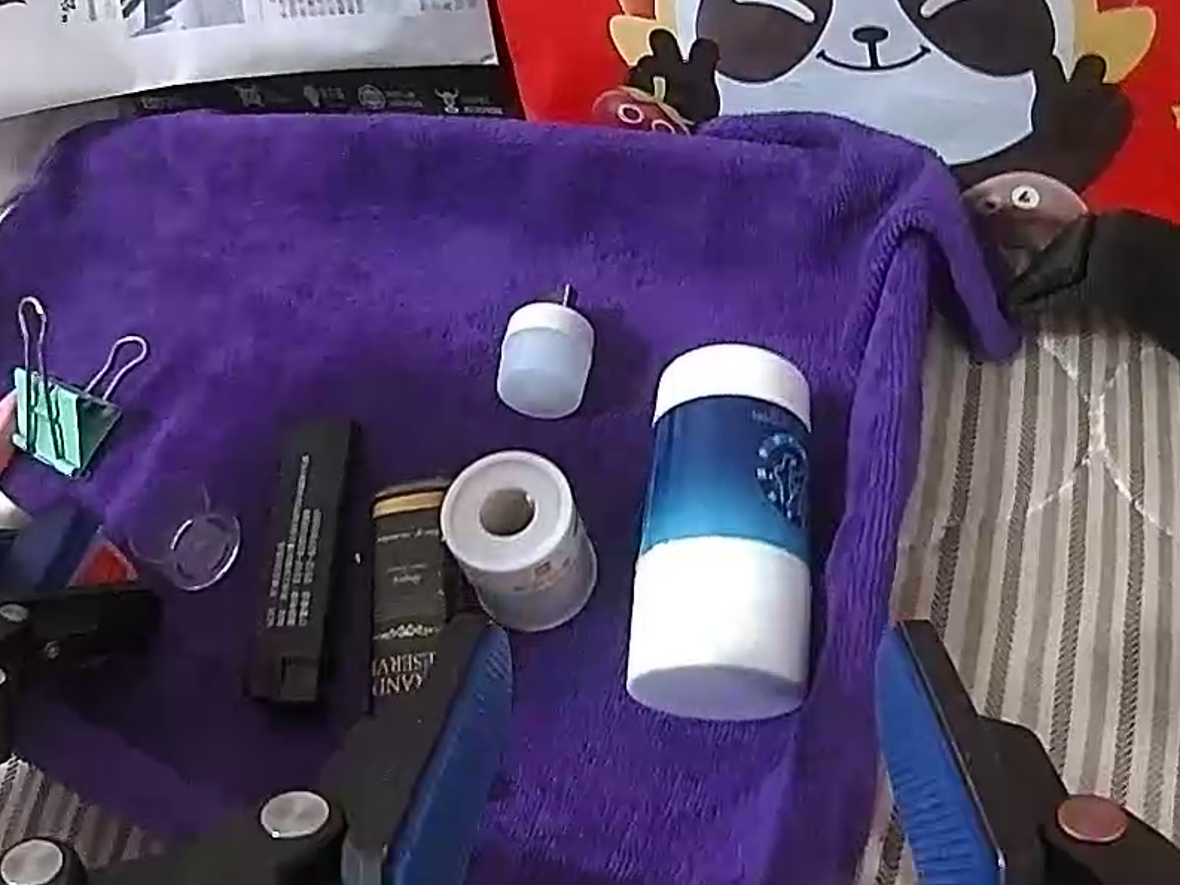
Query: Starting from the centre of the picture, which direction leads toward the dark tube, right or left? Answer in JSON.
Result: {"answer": "left"}
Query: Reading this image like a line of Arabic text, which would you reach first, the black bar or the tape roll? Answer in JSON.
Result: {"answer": "the tape roll"}
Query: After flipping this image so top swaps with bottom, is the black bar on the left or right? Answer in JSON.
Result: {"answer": "left"}
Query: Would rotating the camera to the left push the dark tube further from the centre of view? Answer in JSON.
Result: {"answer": "no"}
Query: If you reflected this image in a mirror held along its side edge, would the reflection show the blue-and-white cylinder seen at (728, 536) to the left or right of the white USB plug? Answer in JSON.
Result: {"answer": "left"}
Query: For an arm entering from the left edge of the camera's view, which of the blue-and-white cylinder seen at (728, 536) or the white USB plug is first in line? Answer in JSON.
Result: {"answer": "the white USB plug"}
